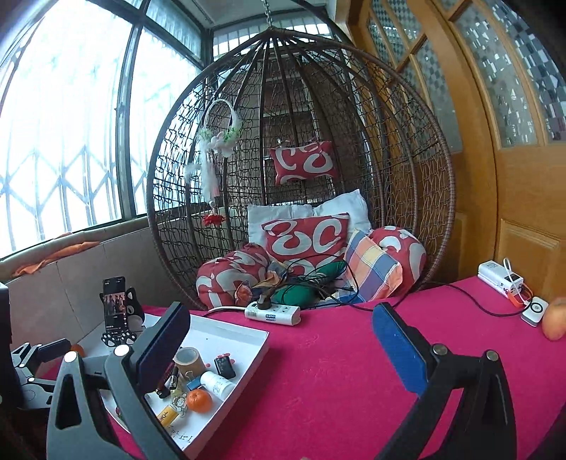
Query: Could you estimate how far the spot at (x=225, y=207) is from the camera?
Result: From the lens, the spot at (x=225, y=207) is about 0.976 metres away.
Query: Which is at a greater distance from the camera, the spot at (x=137, y=325) or the spot at (x=188, y=85)?
Result: In this photo, of the spot at (x=137, y=325) and the spot at (x=188, y=85), the more distant one is the spot at (x=188, y=85).
Query: Depth-wise, which is further back, the spot at (x=364, y=297) or the spot at (x=397, y=359)?
Result: Checking the spot at (x=364, y=297) against the spot at (x=397, y=359), the farther from the camera turns out to be the spot at (x=364, y=297).
Query: How much is the distance from the spot at (x=311, y=360) to the spot at (x=120, y=123)?
Result: A straight line from the spot at (x=311, y=360) to the spot at (x=120, y=123) would be 1.116 metres long.
Query: How far is the spot at (x=311, y=360) from where the picture was taken?
Result: The spot at (x=311, y=360) appears at a camera distance of 0.351 metres.
Query: Estimate the distance that separates the spot at (x=225, y=207) and the spot at (x=397, y=359).
Result: The distance of the spot at (x=225, y=207) from the spot at (x=397, y=359) is about 0.973 metres.
